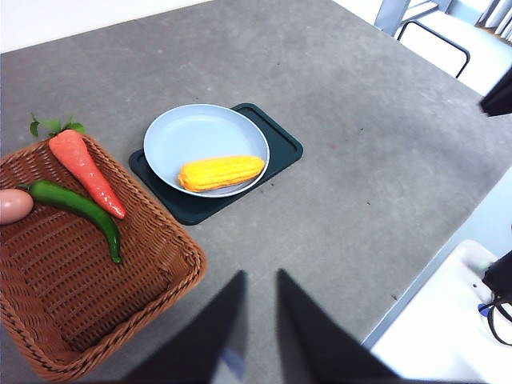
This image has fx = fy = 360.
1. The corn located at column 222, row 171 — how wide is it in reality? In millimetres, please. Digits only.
48
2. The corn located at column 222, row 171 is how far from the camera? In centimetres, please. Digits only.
54.3
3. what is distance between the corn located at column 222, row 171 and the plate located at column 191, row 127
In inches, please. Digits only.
5.6
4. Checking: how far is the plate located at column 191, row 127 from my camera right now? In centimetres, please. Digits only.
64.1
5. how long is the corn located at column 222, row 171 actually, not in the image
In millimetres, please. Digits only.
136
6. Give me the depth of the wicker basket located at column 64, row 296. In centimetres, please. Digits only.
42.5
